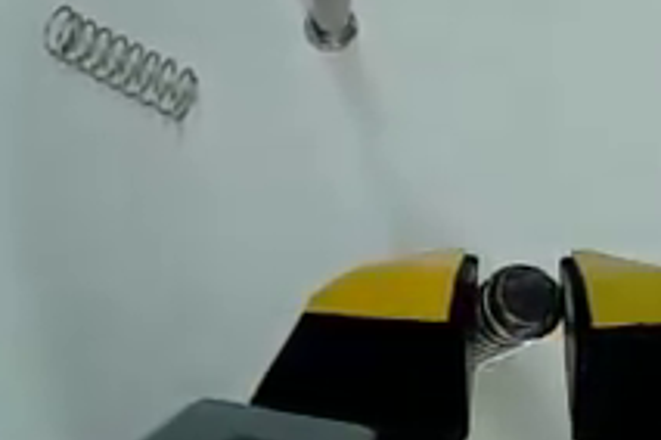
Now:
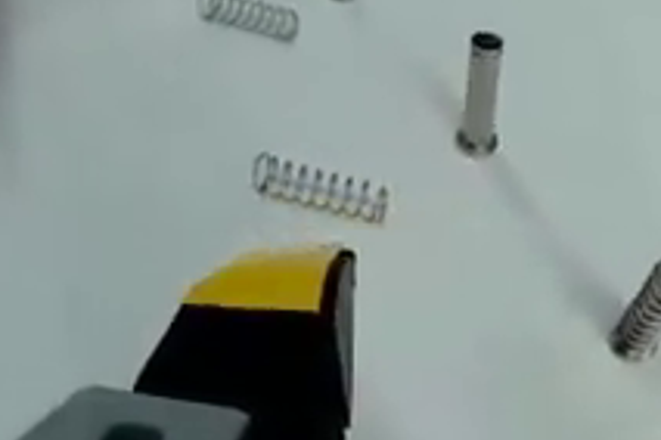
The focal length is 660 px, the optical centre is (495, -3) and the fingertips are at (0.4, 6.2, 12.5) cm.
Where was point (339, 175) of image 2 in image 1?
[143, 47]
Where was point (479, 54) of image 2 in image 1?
out of view
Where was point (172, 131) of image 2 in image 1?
out of view
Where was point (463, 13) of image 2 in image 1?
out of view
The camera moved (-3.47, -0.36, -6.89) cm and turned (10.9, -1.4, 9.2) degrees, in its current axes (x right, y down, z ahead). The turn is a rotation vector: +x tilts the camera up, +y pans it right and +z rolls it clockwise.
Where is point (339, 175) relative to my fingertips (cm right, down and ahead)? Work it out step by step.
In image 1: (143, 47)
Lens distortion: too large to triangulate
Estimated depth ≈ 25.3 cm
Right of the camera ≈ -6.3 cm
Down from the camera ≈ 7.2 cm
From the fingertips = (right, down, depth) - fingertips = (-6.3, 7.2, 25.3) - (0.4, 6.2, 12.5) = (-6.7, 1.0, 12.8) cm
Between the fingers? no
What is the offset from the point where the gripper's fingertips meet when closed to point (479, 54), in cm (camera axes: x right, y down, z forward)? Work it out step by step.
In image 1: out of view, so can't triangulate
Estimated depth ≈ 23.7 cm
Right of the camera = (x - centre x) * depth / focal length = (479 - 495) * 23.7 / 660 = -0.6 cm
Down from the camera = (y - centre y) * depth / focal length = (54 - (-3)) * 23.7 / 660 = 2.0 cm
From the fingertips = (right, down, depth) - fingertips = (-0.6, 2.0, 23.7) - (0.4, 6.2, 12.5) = (-1.0, -4.2, 11.2) cm
Between the fingers? no
